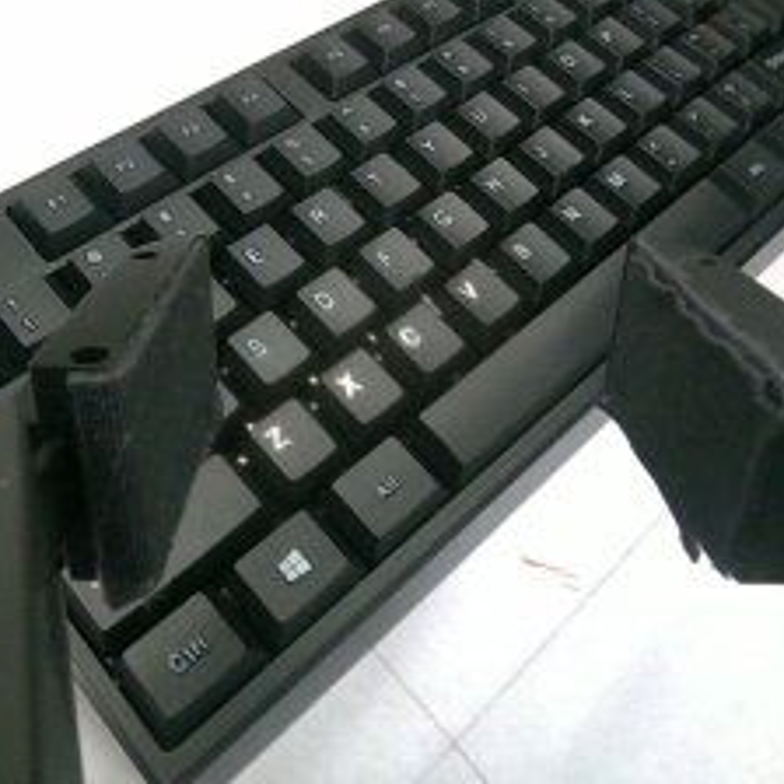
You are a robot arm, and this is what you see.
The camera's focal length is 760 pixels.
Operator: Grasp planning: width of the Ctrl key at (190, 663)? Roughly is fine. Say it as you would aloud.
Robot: two centimetres
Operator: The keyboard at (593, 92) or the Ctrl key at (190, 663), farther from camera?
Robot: the keyboard
